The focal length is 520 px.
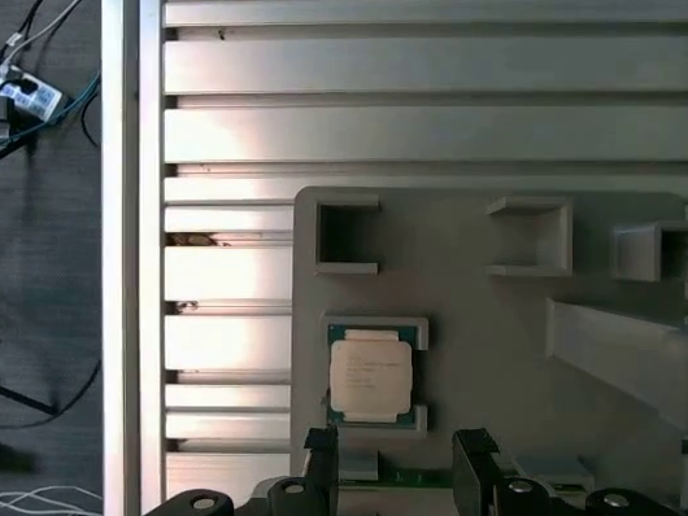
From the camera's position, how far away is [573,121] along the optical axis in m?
0.283

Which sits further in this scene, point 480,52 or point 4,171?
point 4,171

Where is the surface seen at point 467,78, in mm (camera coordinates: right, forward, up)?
(70, 286, 102)

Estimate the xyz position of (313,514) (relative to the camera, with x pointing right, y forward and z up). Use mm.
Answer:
(-6, 97, -48)

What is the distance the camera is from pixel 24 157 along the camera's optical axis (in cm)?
115.7

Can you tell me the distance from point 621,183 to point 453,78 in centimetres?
11.2

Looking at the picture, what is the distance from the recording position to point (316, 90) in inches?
11.49

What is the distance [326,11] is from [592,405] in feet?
0.879

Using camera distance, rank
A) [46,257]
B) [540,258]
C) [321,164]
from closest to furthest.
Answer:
[540,258] → [321,164] → [46,257]

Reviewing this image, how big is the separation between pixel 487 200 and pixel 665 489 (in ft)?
0.620

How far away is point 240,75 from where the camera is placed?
11.60 inches

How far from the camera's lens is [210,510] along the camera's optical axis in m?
0.098

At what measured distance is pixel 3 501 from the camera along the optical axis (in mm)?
1177

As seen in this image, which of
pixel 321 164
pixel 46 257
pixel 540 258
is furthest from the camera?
pixel 46 257

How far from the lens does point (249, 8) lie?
0.294 meters

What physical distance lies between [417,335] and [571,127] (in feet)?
0.479

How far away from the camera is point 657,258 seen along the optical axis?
237 millimetres

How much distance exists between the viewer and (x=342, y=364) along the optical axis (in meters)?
0.271

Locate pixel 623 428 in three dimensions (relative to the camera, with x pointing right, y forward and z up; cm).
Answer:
(15.5, 27.7, -9.5)

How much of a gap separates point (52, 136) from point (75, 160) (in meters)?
0.074

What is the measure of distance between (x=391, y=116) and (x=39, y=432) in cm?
121.8

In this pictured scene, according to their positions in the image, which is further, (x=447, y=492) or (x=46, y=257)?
(x=46, y=257)

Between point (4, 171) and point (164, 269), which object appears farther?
point (4, 171)
